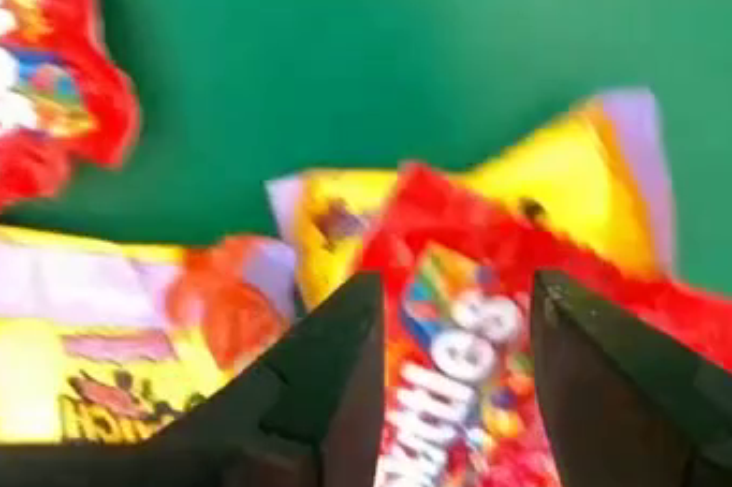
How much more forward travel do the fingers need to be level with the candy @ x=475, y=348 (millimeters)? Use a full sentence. Along where the gripper points, the separation between its tips and the candy @ x=475, y=348 is 9 millimeters.
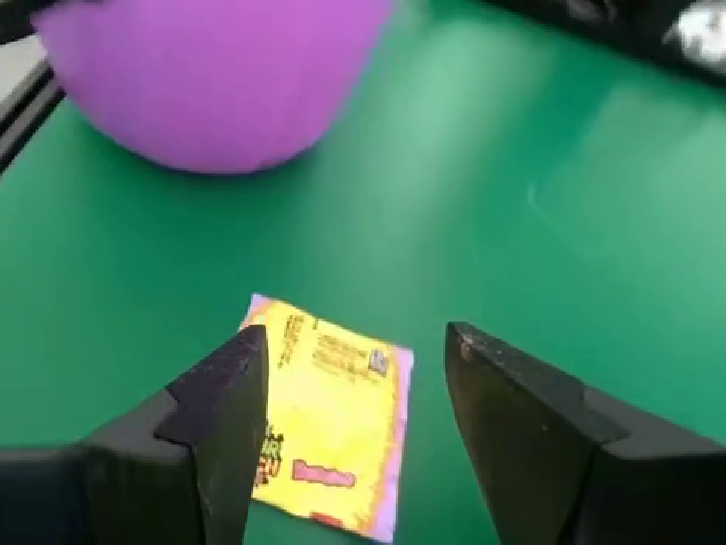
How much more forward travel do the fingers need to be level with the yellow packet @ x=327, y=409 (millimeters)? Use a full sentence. Along where the gripper points, the separation between its tips and the yellow packet @ x=327, y=409 is 72 millimeters.
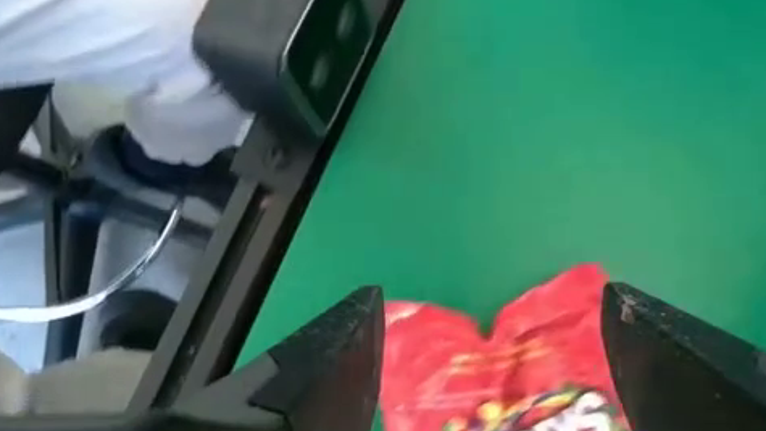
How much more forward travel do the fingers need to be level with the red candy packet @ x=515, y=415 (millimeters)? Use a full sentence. Along where the gripper points, the separation between its tips and the red candy packet @ x=515, y=415 is 27 millimeters.
